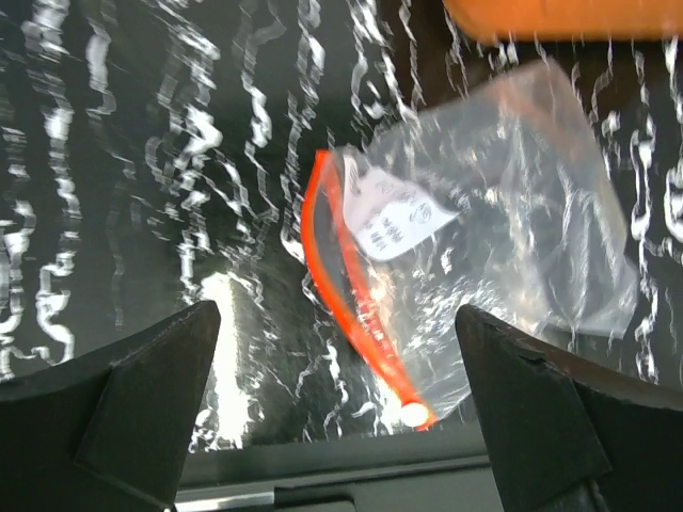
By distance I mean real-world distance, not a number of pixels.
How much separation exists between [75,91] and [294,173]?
20.7cm

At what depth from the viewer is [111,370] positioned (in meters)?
0.082

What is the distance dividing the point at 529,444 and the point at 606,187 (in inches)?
16.19

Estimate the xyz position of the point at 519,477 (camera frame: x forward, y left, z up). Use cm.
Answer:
(9.4, -4.0, -5.0)

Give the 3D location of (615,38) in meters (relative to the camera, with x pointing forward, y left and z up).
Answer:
(0.423, -0.280, 0.227)

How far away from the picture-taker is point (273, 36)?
38.7 centimetres

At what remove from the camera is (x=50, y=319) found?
35.8 centimetres

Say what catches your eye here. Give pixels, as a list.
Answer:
- bag [502, 236]

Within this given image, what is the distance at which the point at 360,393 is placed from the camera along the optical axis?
1.263 ft

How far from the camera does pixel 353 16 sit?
396mm

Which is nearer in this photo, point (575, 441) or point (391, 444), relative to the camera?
point (575, 441)

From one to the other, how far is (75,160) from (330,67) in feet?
0.806

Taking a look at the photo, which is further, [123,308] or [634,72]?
[634,72]

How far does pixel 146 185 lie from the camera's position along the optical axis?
0.371 m

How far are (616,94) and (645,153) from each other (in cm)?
6.7

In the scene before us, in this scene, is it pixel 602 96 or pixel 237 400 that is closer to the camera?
pixel 237 400

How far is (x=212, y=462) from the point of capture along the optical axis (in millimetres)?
371

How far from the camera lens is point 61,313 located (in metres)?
0.359
